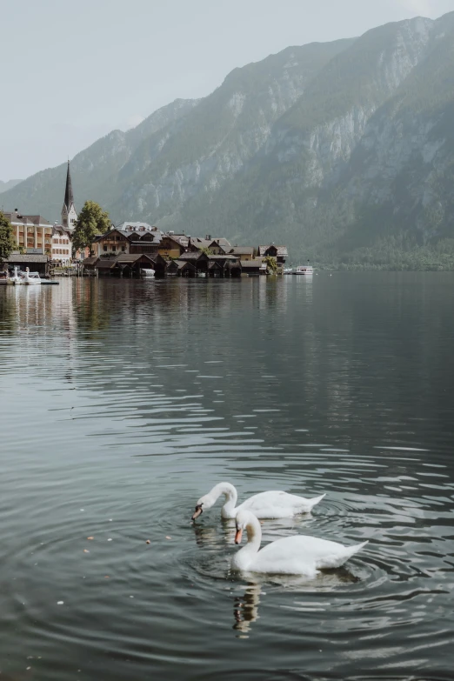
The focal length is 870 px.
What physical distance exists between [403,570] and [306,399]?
57.7ft

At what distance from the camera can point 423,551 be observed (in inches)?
558

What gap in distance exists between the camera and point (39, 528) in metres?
15.5

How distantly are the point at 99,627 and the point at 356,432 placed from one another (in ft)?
47.8

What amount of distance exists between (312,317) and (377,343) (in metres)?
23.3

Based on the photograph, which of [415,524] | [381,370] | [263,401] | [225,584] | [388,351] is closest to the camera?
[225,584]

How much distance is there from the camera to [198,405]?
1136 inches

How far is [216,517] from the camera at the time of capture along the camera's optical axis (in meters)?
16.1

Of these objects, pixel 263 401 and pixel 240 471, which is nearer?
pixel 240 471

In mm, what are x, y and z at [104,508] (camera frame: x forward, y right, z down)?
(16672, -2332, 3203)

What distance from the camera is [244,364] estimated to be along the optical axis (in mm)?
40281

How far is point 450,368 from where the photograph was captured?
131 feet

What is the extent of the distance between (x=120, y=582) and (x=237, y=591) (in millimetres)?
1760

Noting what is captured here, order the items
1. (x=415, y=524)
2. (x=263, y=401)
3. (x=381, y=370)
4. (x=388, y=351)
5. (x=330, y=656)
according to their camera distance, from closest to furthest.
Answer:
(x=330, y=656)
(x=415, y=524)
(x=263, y=401)
(x=381, y=370)
(x=388, y=351)

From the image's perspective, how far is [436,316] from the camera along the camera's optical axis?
253ft

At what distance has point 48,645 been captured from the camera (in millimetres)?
11000

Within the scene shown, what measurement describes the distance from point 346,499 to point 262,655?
6920 mm

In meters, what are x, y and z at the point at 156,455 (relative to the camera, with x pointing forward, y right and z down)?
(21.31, -1.73, 2.80)

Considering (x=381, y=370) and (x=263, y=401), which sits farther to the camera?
(x=381, y=370)

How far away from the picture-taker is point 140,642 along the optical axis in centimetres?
1111

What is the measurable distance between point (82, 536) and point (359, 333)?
45390mm

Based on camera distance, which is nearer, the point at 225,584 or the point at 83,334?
the point at 225,584

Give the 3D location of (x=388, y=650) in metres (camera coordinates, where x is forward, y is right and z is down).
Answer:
(10.90, 2.01, 3.86)
